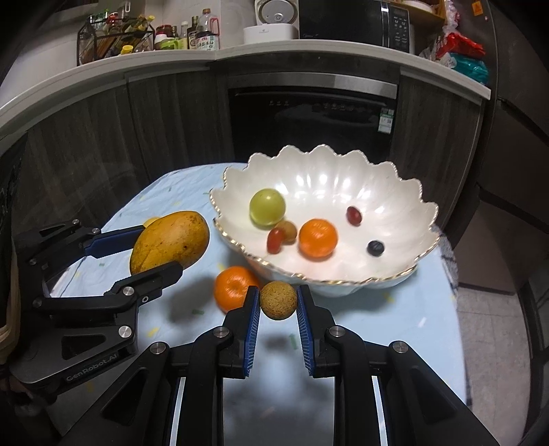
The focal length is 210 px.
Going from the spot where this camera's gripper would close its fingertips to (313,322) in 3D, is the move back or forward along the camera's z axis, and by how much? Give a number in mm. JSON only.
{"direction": "back", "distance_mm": 44}

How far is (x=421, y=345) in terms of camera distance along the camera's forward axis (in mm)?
151

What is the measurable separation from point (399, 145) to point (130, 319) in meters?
0.77

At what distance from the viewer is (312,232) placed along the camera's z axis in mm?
226

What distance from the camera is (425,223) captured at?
20.7 centimetres

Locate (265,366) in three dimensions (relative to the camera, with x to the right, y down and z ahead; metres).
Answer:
(-0.011, 0.113, 0.157)

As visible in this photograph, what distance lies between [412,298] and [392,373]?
0.18 metres

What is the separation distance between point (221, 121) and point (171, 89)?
0.29 metres

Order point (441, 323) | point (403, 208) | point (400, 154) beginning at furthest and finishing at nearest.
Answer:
1. point (400, 154)
2. point (403, 208)
3. point (441, 323)

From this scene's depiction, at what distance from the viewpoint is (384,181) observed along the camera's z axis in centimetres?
30.0

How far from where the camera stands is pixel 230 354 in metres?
0.07

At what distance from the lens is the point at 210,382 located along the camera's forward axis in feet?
0.17

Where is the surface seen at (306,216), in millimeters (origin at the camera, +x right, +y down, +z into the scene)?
(42, -28, 303)

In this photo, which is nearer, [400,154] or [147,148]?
[147,148]

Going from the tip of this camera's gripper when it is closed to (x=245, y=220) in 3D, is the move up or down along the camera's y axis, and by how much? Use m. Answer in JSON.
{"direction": "up", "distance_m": 0.057}

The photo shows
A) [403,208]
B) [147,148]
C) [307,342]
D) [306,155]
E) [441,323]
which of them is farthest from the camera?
[147,148]

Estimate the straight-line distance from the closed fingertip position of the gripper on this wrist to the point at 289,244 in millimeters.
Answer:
132

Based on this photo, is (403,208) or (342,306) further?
(403,208)

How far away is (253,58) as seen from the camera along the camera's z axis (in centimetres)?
52.5

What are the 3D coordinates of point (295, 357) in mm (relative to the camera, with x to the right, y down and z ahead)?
(16, 107, 163)

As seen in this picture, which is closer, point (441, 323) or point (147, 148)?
point (441, 323)

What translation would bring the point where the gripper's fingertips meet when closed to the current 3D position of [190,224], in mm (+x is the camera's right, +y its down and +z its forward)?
(-65, -45, 16)

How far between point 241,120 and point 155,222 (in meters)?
0.70

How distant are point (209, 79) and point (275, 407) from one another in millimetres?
862

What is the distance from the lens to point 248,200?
299 millimetres

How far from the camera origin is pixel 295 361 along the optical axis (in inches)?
6.29

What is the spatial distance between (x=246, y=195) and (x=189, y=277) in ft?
0.46
